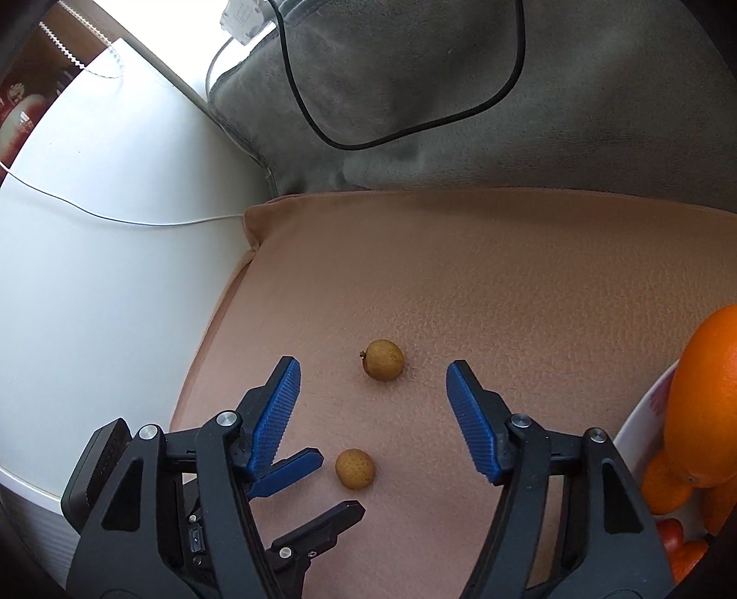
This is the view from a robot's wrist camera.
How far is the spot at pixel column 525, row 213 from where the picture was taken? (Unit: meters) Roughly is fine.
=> ~0.18m.
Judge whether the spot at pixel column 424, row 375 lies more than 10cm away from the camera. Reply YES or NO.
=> YES.
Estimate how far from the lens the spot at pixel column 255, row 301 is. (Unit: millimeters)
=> ~313mm.
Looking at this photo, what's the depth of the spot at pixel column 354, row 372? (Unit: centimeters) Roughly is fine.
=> ~20cm.
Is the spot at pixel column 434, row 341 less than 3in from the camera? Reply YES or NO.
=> NO.
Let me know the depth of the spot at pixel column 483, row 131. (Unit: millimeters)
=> ~145mm.
